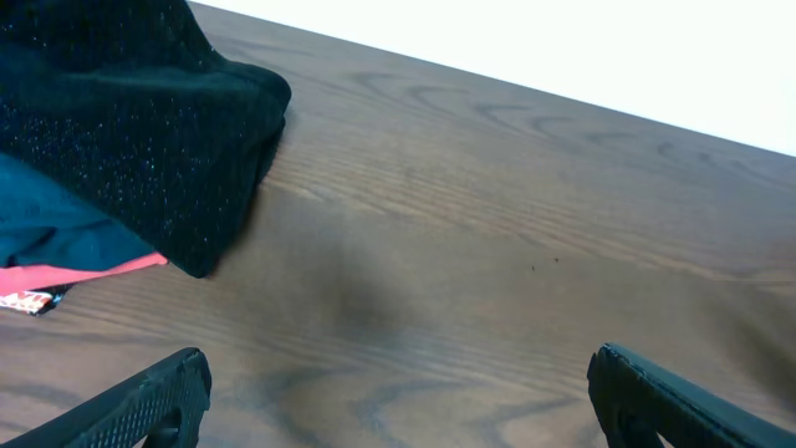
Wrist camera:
The speckled black fabric located at (x=144, y=120) is positioned to the gripper's left.
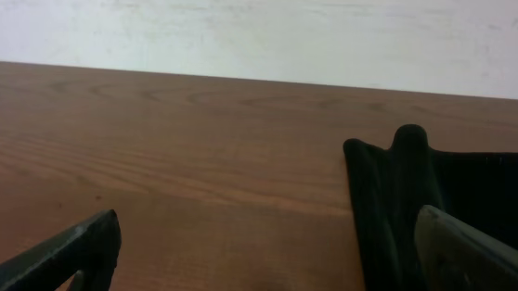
The fabric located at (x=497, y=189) is positioned to the gripper's right.
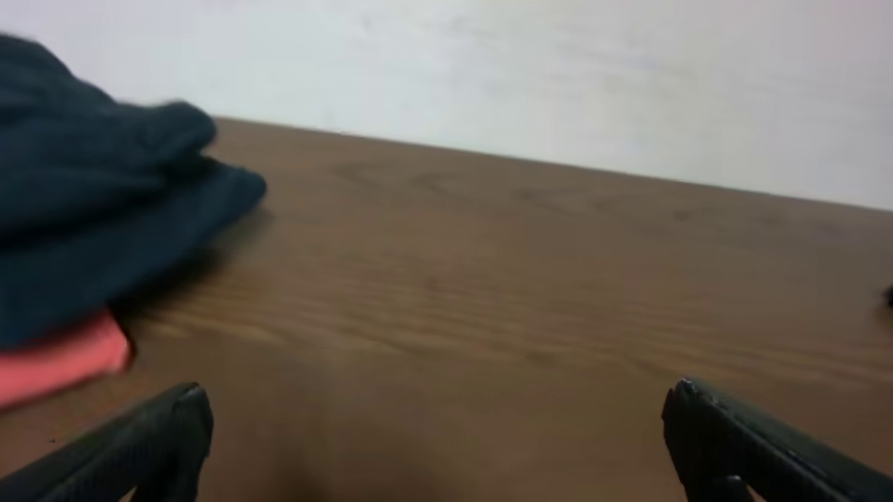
The fabric located at (x=5, y=377) is positioned to the gripper's left.
